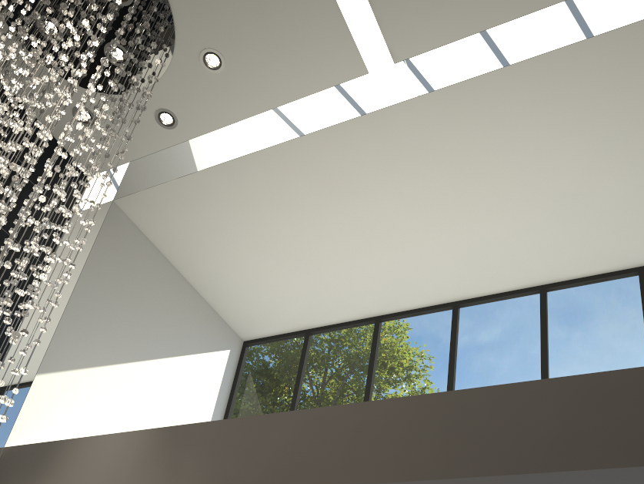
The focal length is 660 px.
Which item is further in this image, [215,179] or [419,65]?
[215,179]

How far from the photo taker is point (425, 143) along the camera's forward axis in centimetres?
559

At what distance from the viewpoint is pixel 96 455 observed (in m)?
4.25

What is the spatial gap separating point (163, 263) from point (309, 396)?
204cm

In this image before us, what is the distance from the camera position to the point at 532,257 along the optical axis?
6.26 meters

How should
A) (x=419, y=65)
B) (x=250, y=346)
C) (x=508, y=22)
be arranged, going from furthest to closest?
(x=250, y=346) > (x=419, y=65) > (x=508, y=22)

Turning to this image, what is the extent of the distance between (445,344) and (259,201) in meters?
2.26

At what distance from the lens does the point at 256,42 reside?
206 inches

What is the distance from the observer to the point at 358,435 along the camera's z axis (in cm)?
340

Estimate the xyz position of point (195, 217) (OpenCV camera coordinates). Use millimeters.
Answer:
(-1210, -214, 6593)

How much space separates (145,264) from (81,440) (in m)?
2.58

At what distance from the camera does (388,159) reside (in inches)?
226

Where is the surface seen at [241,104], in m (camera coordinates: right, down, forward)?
(-0.62, -1.03, 5.61)

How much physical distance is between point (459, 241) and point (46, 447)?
392cm

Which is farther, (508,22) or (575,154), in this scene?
(575,154)

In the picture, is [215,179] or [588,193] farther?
[215,179]

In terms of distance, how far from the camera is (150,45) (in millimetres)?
5269

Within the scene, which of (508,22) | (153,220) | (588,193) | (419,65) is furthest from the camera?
(153,220)

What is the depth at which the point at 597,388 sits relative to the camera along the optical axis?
297cm

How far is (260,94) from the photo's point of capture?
18.1 feet

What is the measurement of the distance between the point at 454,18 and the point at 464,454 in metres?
3.05

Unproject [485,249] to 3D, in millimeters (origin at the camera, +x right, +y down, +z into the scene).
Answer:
(1512, 71, 6273)

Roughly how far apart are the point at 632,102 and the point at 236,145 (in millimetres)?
3037
